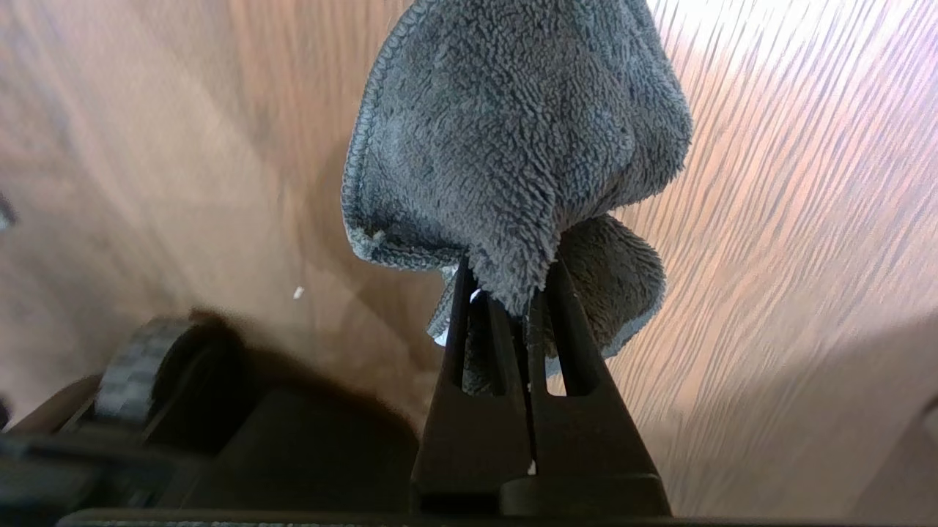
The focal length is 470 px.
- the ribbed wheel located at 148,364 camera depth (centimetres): 41.9
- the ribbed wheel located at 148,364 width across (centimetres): 5.4
